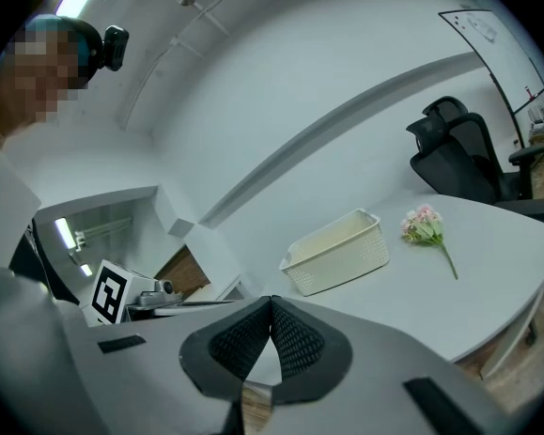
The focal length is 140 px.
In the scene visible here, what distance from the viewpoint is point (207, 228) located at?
5.343ft

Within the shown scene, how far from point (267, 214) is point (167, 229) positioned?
4.202 ft

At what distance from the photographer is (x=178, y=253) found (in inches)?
80.53

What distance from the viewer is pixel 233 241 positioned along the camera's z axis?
160.3 cm

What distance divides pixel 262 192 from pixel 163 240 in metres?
2.046

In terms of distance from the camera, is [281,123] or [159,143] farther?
[159,143]

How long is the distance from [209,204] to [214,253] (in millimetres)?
560

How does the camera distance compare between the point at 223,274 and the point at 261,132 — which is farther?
the point at 223,274

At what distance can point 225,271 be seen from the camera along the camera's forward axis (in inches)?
60.36

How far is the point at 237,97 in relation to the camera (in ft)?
3.559

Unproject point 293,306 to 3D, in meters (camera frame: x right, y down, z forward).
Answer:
(0.016, 0.064, 0.091)

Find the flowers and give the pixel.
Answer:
[424,227]

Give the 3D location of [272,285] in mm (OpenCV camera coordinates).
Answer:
(0, 378, 745)

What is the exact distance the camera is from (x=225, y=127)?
1.192m

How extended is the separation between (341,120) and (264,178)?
2.749 ft

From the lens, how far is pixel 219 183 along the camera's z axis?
1351 mm

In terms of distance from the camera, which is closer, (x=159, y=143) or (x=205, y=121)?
(x=205, y=121)

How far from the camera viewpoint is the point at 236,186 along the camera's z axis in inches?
51.73
